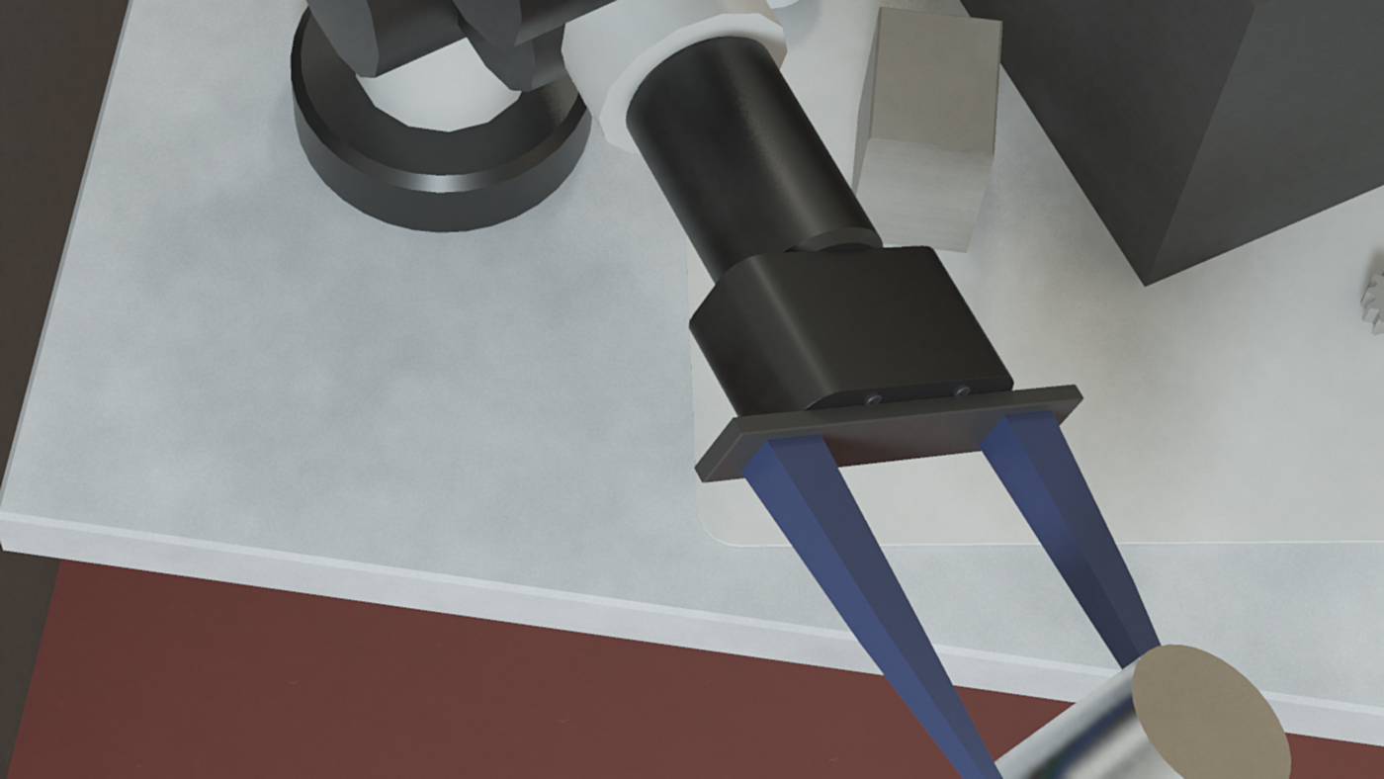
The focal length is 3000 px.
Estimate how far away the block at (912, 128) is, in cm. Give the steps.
Actual size ~ 4.9 cm
Opposite edges: (857, 122), (995, 138)
Size in the image = sqrt((995 - 857)**2 + (138 - 122)**2) = 139 px
Depth = focal length * actual size / size in the image = 3000 * 4.9 / 139 = 105.8 cm
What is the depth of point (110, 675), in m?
1.73
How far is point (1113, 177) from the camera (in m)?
1.04
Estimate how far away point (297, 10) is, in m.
1.09
